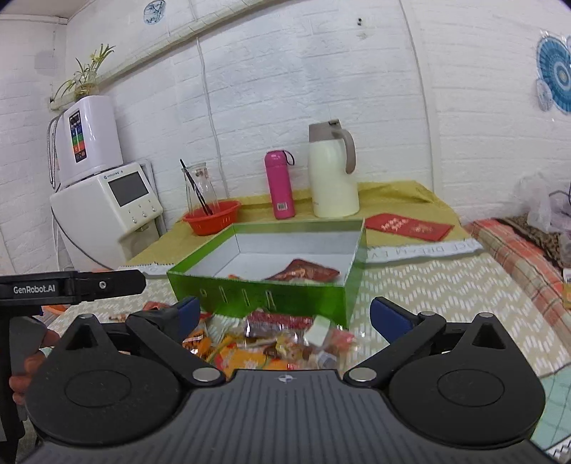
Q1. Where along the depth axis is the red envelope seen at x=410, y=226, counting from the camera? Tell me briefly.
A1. The red envelope seen at x=410, y=226 is at a depth of 21.8 inches.

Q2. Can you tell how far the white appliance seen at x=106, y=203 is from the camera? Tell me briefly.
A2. The estimated depth of the white appliance seen at x=106, y=203 from the camera is 28.0 inches.

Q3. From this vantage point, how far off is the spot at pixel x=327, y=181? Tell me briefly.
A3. The spot at pixel x=327, y=181 appears at a camera distance of 27.2 inches.

